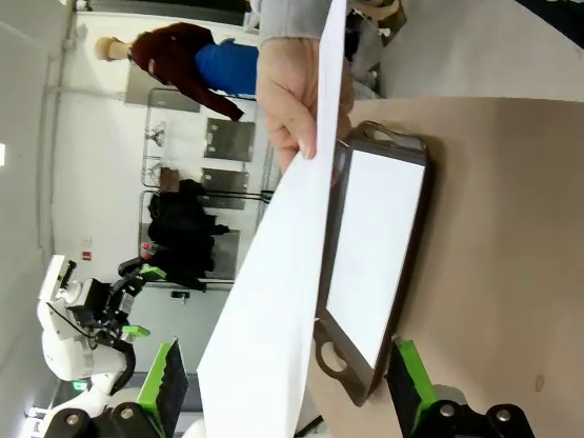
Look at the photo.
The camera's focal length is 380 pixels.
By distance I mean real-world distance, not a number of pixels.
What is the Euclidean distance between the point at x=560, y=406 and the point at x=263, y=160?
400.7 centimeters
The point at x=427, y=303: more than 100 centimeters from the lens or not?
Nope
Which is nearer to us in this shot, the point at x=6, y=166 or the point at x=481, y=376?
The point at x=481, y=376
Compute the depth of the point at x=263, y=160 in camera coordinates.
412.2 centimeters
I'm checking: the point at x=414, y=390 further than 6.8 centimeters from the camera?
Yep
I'd like the distance from the camera to the point at x=472, y=399.
33.3 centimeters
